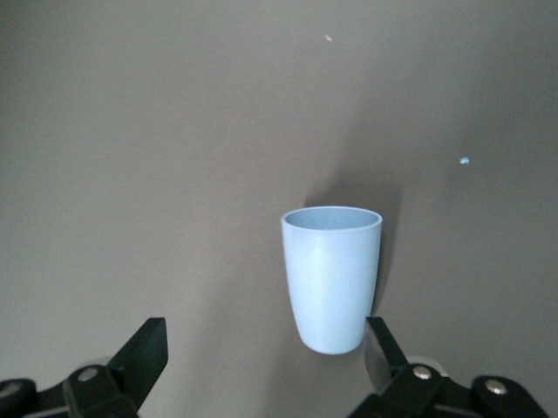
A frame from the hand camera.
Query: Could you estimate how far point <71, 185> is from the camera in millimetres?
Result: 339 millimeters.
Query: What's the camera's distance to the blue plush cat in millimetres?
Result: Blue plush cat not visible.
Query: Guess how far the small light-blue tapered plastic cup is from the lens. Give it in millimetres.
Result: 255 millimeters.
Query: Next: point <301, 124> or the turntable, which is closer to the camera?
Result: Not found.
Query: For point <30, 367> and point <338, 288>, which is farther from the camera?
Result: Point <30, 367>.
